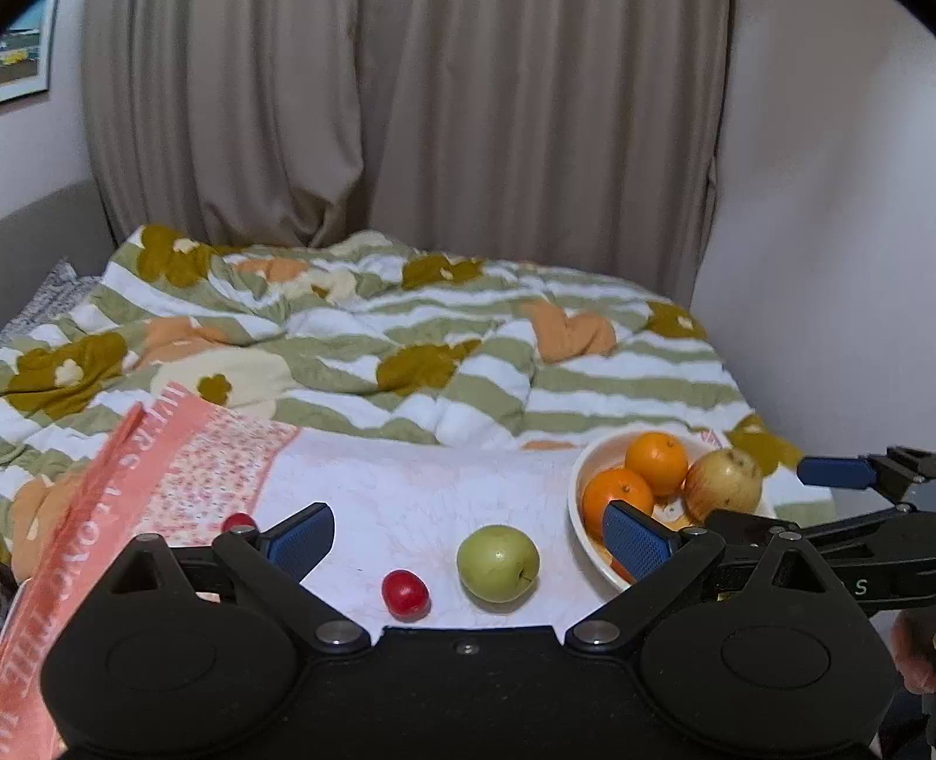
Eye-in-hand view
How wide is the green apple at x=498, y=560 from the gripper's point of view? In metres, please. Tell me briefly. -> It's about 0.052 m across.
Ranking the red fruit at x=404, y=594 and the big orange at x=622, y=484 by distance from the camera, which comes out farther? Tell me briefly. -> The farther one is the big orange.
